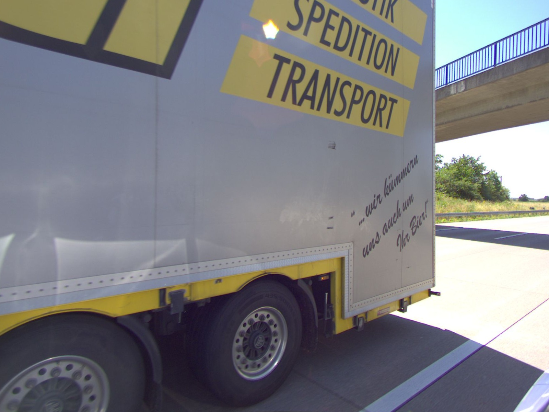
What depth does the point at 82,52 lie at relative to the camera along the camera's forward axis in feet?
5.51

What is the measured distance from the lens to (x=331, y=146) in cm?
289

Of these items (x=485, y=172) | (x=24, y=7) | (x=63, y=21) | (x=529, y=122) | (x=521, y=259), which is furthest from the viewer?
(x=485, y=172)

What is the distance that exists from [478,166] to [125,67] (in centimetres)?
6388

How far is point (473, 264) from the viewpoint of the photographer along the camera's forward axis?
7.98 meters

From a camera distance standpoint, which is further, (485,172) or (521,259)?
(485,172)

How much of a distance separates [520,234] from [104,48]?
18818 mm

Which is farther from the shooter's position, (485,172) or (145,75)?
(485,172)

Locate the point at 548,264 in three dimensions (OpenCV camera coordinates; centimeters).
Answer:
(659, 136, 806)

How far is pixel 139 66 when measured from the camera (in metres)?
1.84

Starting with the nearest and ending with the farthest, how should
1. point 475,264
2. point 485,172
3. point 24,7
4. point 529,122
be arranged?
point 24,7 → point 475,264 → point 529,122 → point 485,172

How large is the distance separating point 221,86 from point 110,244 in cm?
114

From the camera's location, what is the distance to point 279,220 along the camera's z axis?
8.22ft

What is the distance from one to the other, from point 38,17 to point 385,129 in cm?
287

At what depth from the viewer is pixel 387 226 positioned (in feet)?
11.3

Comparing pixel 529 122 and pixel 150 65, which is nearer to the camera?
pixel 150 65

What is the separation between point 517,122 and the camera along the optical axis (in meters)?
16.5

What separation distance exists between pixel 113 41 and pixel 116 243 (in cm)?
100

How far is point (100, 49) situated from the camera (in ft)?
5.70

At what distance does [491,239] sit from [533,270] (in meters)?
6.86

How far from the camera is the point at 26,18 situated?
1542 millimetres

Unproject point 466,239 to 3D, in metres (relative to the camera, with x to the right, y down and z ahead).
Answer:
(7.79, 1.28, 13.64)

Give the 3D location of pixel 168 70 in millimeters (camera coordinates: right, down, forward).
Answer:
(-615, -759, 1987)
